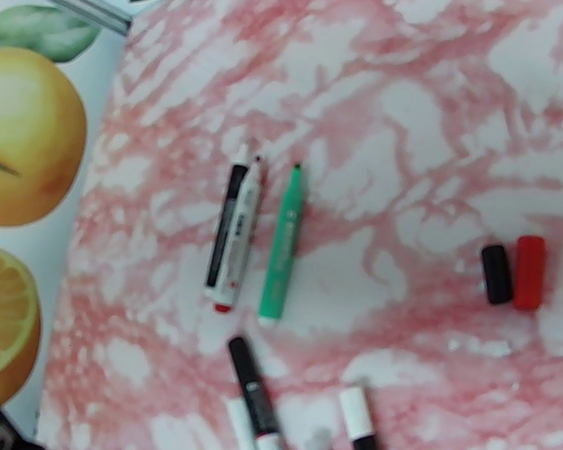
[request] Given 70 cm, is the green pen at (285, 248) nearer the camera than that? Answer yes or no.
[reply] yes
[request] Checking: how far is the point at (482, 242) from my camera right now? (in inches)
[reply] 10.5 in
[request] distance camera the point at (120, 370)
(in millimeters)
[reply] 471 mm
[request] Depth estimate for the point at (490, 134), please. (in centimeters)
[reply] 27.9 cm
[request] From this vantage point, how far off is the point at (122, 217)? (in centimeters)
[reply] 54.4 cm
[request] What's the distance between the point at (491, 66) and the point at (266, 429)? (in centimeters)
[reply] 28.5 cm
